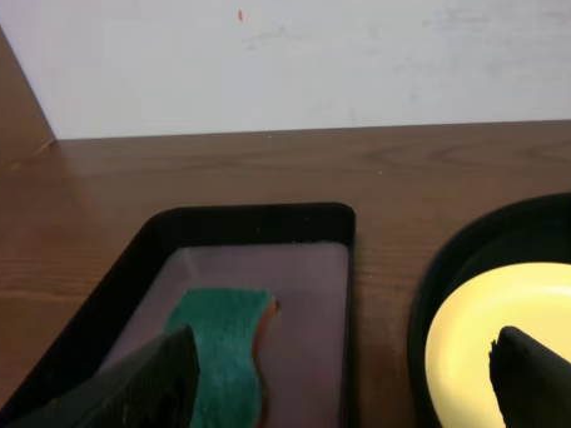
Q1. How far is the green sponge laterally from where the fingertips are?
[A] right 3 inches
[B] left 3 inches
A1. B

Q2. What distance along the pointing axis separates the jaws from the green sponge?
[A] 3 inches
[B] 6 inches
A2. B

